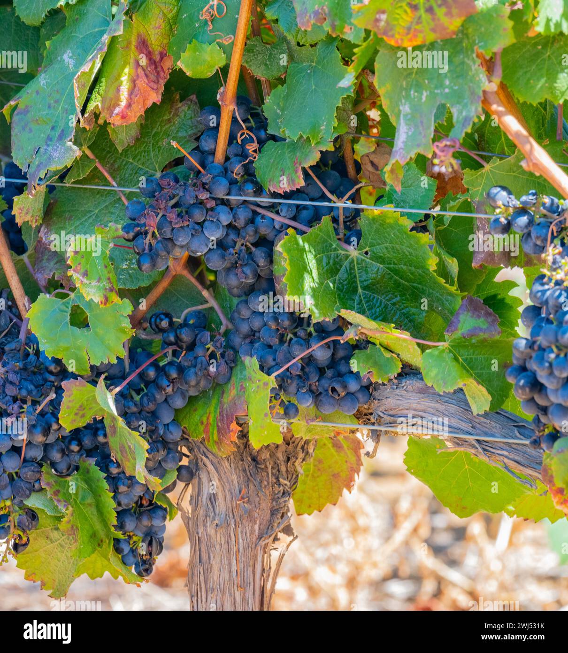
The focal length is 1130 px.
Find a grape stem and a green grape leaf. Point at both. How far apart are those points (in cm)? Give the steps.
Grape stem: pixel (349, 336), depth ≈ 72.3 cm
Green grape leaf: pixel (370, 275), depth ≈ 75.8 cm
Difference in the image plane ≈ 4.4 cm
Depth difference = 75.8 − 72.3 = 3.5 cm
Straight-line distance = √(difference in the image plane² + depth difference²) = √(4.4² + 3.5²) = 5.6 cm
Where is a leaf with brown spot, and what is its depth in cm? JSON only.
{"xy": [117, 429], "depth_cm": 75.8}
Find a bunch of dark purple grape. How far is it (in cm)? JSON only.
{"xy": [228, 206], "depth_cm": 76.6}
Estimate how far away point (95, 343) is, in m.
0.76
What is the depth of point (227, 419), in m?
0.78
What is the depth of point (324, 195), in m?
0.79
